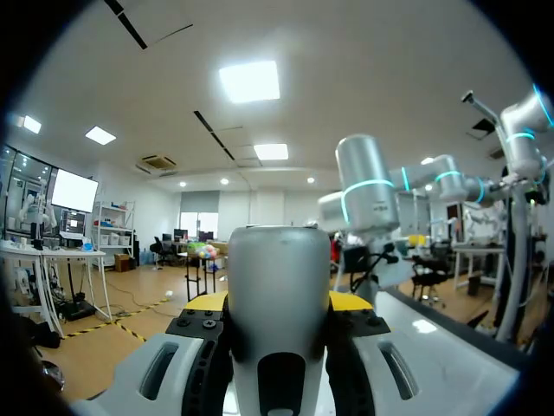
depth diff point (136, 161) - point (291, 79) (feet): 5
measured depth of point (204, 146) (feet): 10
proximity winner point (383, 198) vs point (180, 264): point (383, 198)
point (136, 161) / point (291, 79) distance (feet): 13
distance from point (383, 198) to point (170, 232) (feet): 21
camera-nearest of point (170, 232) and point (335, 159): point (335, 159)
direct distance point (204, 146)–point (180, 264) (feet): 12
